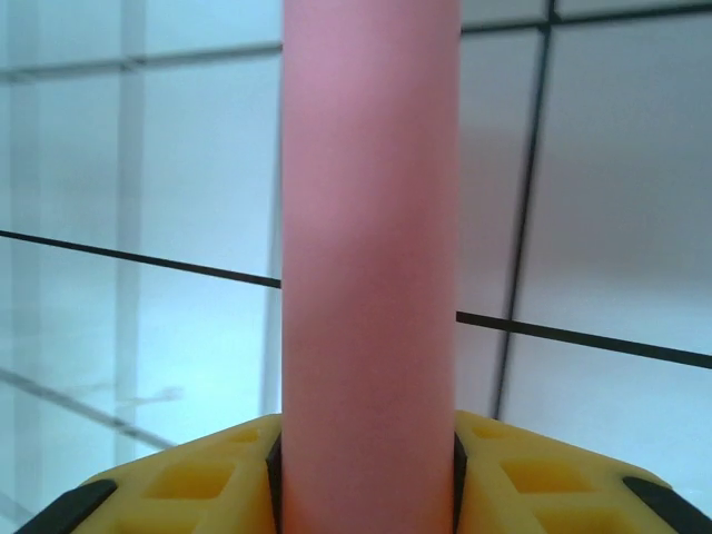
* **the spot at pixel x=73, y=407 distance from lens:** 27.4 cm
* **the spot at pixel x=628, y=326 range from camera:** 13.8 cm
* **the spot at pixel x=304, y=259 depth:** 6.3 cm
* **the spot at pixel x=526, y=353 depth:** 15.2 cm
* **the spot at pixel x=623, y=336 depth (from camera):** 13.8 cm
